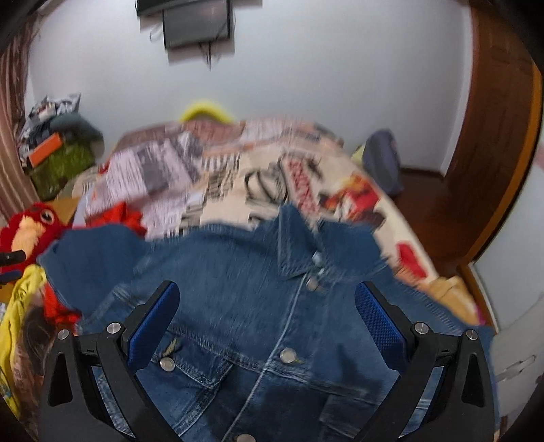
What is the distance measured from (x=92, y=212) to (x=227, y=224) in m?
0.37

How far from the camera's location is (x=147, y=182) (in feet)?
1.45

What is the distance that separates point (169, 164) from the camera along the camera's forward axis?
0.48 meters

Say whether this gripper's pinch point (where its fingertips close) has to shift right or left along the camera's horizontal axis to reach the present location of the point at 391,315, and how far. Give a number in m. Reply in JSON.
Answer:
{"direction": "right", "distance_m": 0.056}

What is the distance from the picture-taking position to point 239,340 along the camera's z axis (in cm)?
19.9

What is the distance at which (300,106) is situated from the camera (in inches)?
45.16

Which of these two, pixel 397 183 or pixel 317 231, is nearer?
pixel 317 231

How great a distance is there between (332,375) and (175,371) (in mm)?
165

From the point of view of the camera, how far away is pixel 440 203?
1.24m

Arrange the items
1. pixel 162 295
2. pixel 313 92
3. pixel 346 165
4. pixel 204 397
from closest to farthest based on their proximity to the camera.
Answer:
pixel 162 295 < pixel 204 397 < pixel 346 165 < pixel 313 92

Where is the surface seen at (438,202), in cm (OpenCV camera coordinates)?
(139.0, -19.1, 125.7)

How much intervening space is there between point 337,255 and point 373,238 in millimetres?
70

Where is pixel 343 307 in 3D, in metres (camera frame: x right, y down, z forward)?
(0.099, 0.104, 0.241)

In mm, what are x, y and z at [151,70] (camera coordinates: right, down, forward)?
(-698, -942, 862)

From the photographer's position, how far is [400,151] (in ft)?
4.46

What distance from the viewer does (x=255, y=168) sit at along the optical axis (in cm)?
48.2

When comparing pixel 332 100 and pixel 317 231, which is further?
pixel 332 100

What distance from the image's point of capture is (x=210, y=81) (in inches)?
39.07

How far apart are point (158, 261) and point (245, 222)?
0.504 feet

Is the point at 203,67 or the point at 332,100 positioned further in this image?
the point at 332,100

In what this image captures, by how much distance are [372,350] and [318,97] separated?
1.33 m

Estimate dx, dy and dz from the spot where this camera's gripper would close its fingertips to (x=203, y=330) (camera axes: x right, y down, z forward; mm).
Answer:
(-71, 80, 74)

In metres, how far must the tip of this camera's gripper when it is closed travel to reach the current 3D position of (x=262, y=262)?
0.15

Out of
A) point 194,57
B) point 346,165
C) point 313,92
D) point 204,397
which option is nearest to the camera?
point 204,397

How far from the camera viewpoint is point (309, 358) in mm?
188

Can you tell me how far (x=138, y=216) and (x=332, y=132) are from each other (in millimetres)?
1300

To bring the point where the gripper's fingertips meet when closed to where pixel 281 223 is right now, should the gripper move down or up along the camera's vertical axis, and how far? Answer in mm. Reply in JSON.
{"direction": "up", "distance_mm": 39}
